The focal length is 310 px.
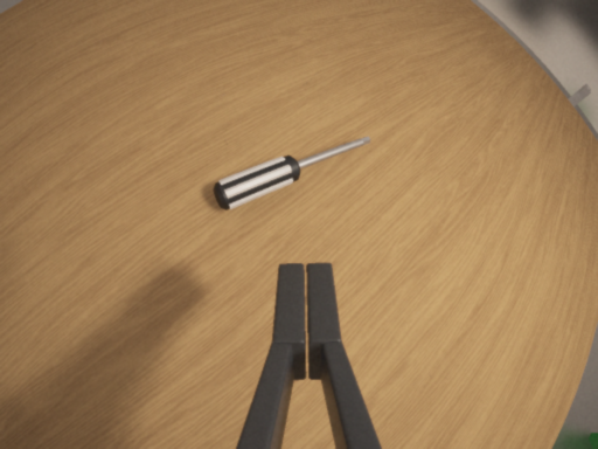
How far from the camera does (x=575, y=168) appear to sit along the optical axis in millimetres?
443

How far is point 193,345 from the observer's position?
0.655 feet

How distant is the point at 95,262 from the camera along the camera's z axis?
20.0cm

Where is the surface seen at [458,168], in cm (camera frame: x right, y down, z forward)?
(18.8, -6.5, 32.7)

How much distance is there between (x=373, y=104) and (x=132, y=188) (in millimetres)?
265

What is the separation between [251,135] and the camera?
0.273 metres

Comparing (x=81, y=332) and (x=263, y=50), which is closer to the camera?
(x=81, y=332)

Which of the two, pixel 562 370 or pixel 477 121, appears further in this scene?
pixel 477 121

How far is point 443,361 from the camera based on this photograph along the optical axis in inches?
9.40

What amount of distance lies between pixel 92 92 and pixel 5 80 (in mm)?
157

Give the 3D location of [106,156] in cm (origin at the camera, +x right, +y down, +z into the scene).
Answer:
(-16.9, -6.0, 23.1)

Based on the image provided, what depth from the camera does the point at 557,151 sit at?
1.436 feet

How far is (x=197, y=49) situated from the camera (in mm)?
299

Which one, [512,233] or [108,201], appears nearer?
[108,201]

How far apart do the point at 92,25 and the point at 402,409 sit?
0.553m

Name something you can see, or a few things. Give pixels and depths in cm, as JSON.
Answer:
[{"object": "screwdriver", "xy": [271, 175], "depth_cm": 23.5}]

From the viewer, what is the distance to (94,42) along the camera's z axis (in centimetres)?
27.3

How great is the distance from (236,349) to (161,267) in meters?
0.082
